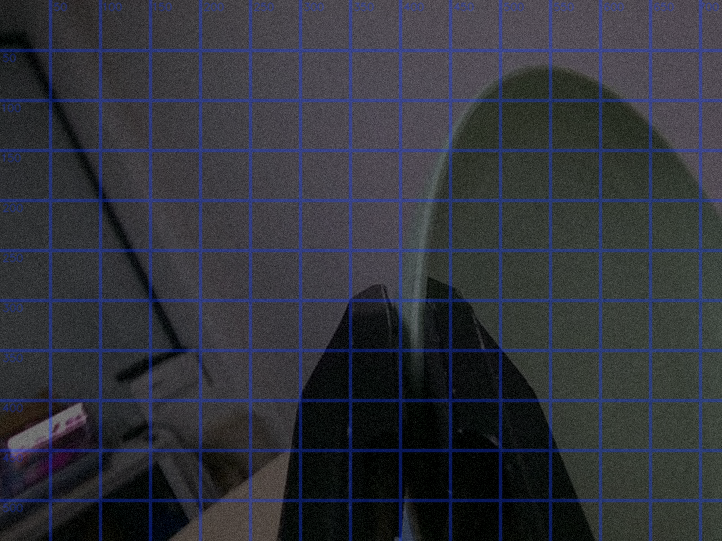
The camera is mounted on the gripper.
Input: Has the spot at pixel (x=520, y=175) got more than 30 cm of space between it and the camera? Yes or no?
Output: No
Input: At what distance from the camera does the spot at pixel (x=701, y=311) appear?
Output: 18.1 cm
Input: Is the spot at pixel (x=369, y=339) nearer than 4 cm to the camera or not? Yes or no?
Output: No
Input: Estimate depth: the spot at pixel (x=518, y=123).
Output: 14.0 cm
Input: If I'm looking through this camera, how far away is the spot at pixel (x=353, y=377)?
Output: 6.5 cm
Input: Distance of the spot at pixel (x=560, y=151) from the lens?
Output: 15.6 cm
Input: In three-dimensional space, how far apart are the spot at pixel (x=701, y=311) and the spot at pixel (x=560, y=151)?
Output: 9.5 cm
